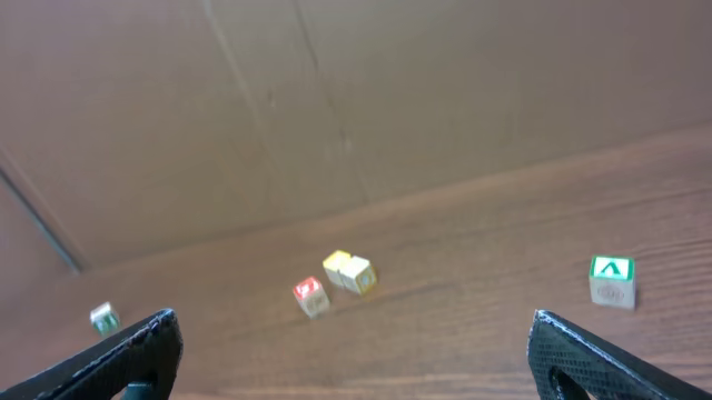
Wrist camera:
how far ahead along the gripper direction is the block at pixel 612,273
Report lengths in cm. 17.4 cm.
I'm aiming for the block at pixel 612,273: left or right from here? Right.
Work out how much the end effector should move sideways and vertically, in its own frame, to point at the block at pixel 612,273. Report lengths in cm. Right: 21.4 cm, then down: 10.9 cm.
